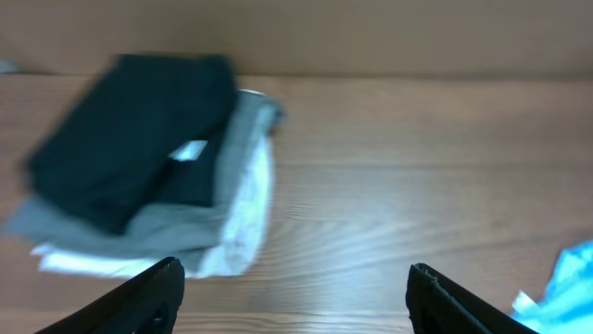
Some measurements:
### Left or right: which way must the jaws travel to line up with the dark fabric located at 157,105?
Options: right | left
left

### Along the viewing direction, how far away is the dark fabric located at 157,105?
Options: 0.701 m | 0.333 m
0.333 m

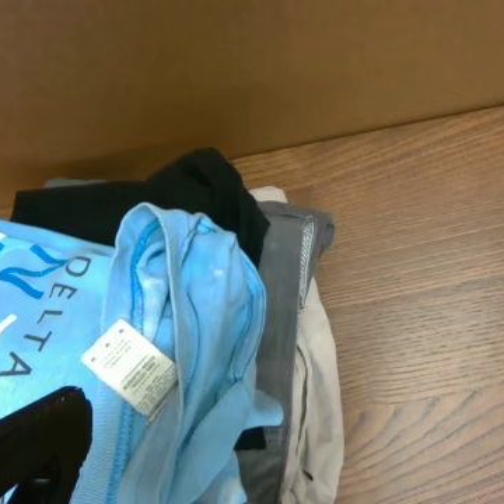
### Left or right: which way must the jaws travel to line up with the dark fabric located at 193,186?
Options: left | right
left

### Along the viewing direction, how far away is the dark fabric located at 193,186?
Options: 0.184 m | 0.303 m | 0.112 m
0.303 m

